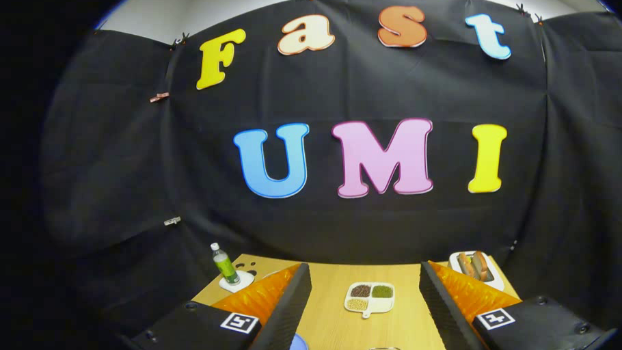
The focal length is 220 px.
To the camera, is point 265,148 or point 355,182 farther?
point 265,148

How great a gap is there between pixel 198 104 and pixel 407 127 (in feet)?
3.088

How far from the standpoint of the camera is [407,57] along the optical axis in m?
0.633

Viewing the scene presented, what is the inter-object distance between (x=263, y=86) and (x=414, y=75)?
1.869 ft

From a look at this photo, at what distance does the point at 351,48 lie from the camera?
2.257 ft

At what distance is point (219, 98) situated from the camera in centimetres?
89.6

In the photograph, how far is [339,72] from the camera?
2.369 feet

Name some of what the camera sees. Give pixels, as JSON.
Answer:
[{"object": "light wooden table", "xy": [333, 349]}, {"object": "small green-labelled clear bottle", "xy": [223, 264]}]

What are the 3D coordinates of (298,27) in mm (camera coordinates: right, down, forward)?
(-100, -682, 728)

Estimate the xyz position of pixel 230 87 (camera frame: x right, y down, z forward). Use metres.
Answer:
(-0.376, -0.426, 0.871)

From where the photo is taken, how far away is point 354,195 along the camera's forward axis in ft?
2.631

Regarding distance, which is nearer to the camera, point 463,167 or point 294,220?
point 463,167

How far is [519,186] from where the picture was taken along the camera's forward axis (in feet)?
1.920

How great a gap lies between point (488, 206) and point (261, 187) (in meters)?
0.914

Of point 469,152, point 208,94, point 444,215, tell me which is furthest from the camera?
point 208,94

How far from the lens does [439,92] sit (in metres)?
0.627

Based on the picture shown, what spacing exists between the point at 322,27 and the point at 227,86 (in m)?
0.478

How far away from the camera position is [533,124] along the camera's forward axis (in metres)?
0.512
